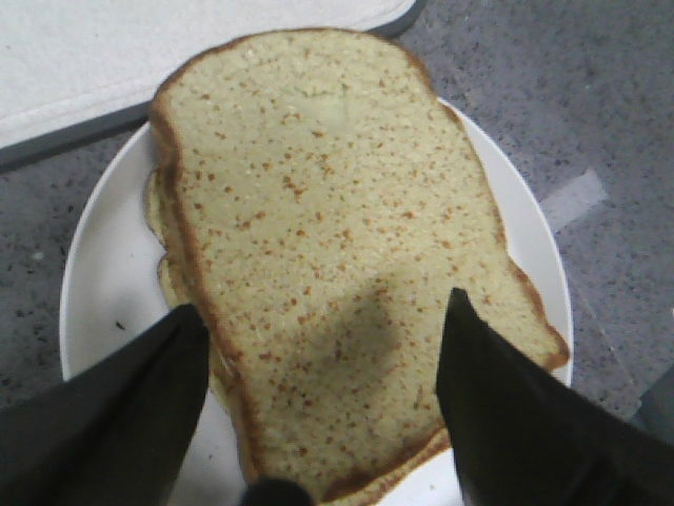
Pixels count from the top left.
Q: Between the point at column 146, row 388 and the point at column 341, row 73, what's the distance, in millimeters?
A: 122 mm
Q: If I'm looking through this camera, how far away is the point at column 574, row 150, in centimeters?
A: 25.5 cm
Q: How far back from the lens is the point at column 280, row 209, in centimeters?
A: 15.3 cm
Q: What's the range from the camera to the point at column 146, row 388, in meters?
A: 0.085 m
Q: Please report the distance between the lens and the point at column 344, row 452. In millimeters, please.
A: 145 mm
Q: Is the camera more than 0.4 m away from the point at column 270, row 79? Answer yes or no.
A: no
